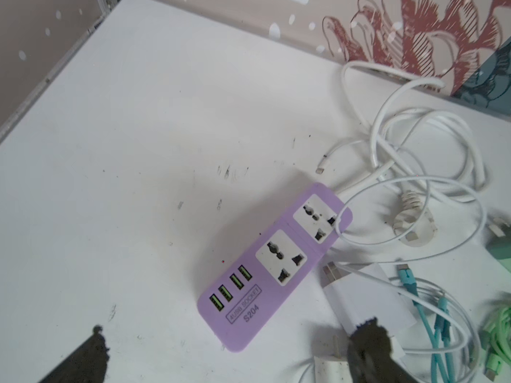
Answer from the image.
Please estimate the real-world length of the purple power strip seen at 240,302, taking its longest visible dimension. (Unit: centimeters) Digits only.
15.9

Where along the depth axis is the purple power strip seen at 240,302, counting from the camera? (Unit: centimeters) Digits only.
19.3

